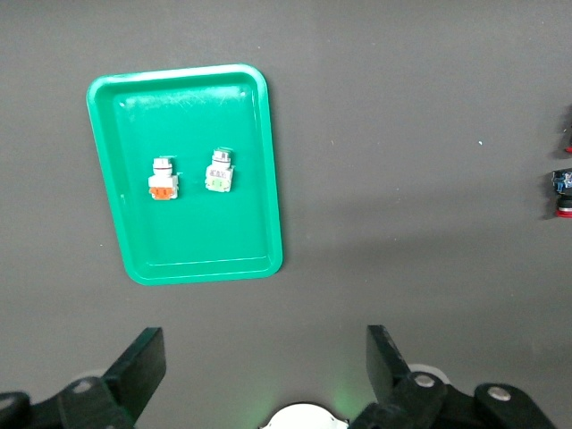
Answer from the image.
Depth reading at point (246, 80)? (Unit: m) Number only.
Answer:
0.507
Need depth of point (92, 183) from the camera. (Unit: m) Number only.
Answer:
0.561
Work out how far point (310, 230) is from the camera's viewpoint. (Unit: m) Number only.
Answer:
0.584
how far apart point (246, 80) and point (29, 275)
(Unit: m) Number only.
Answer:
0.508
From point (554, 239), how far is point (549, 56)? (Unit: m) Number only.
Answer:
0.296
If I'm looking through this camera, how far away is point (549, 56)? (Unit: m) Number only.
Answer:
0.507
